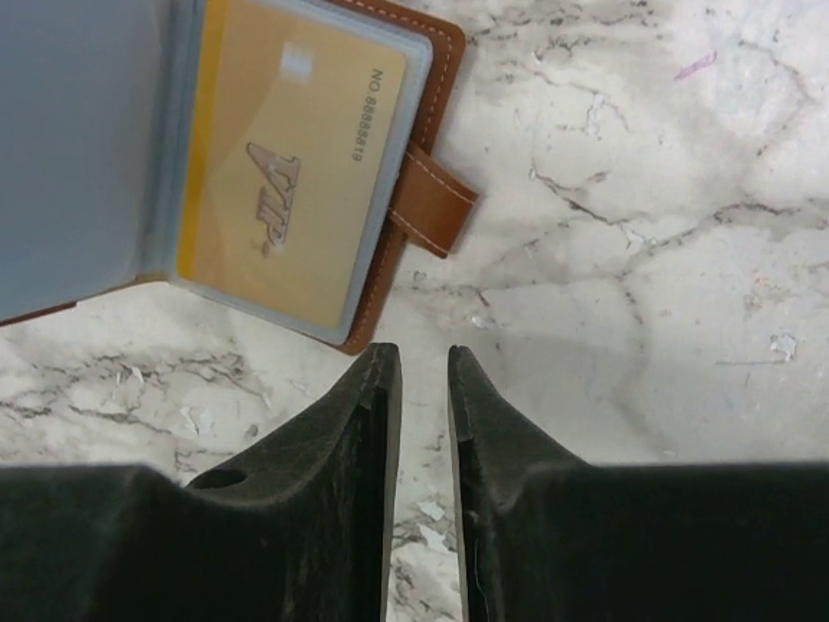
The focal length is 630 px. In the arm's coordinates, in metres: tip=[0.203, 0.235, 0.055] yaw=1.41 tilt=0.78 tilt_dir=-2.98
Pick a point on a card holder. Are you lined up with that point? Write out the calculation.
Card holder: pixel (69, 174)
Where the gripper would land if it went straight down: (469, 322)
Offset right in the picture: about -0.083 m
Offset up in the picture: about 0.045 m
Picture right, in the arm's axes = (cos(yaw), sin(yaw)) = (cos(1.41), sin(1.41)) = (0.160, 0.987)
Picture up, in the arm's axes = (-sin(yaw), cos(yaw)) = (-0.987, 0.160)
Move = offset right * picture right + offset up * picture up = -0.083 * (0.160, 0.987) + 0.045 * (-0.987, 0.160) = (-0.058, -0.075) m
Goal = tip + move = (0.203, 0.235) + (-0.058, -0.075) = (0.145, 0.160) m
Length of the move = sqrt((-0.058)^2 + (-0.075)^2) = 0.095 m
Lined up (within 0.02 m)? 0.095 >= 0.02, so no
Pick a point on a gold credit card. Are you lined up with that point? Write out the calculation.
Gold credit card: pixel (298, 85)
Where the gripper would land if it went straight down: (469, 322)
Offset right in the picture: about -0.038 m
Offset up in the picture: about 0.068 m
Picture right, in the arm's axes = (cos(yaw), sin(yaw)) = (cos(1.41), sin(1.41)) = (0.160, 0.987)
Picture up, in the arm's axes = (-sin(yaw), cos(yaw)) = (-0.987, 0.160)
Move = offset right * picture right + offset up * picture up = -0.038 * (0.160, 0.987) + 0.068 * (-0.987, 0.160) = (-0.073, -0.027) m
Goal = tip + move = (0.203, 0.235) + (-0.073, -0.027) = (0.130, 0.208) m
Length of the move = sqrt((-0.073)^2 + (-0.027)^2) = 0.078 m
Lined up (within 0.02 m)? 0.078 >= 0.02, so no
